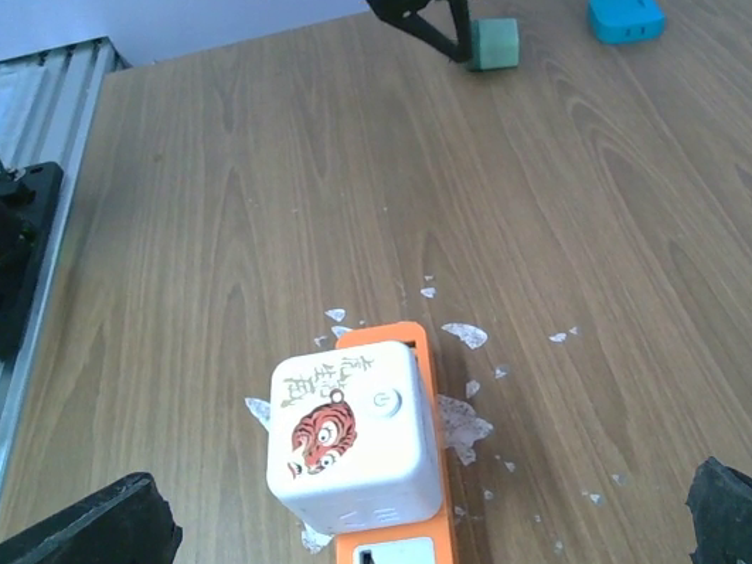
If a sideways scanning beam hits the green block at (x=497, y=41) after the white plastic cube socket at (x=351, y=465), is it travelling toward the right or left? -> right
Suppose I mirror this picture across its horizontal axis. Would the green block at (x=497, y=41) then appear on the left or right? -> right
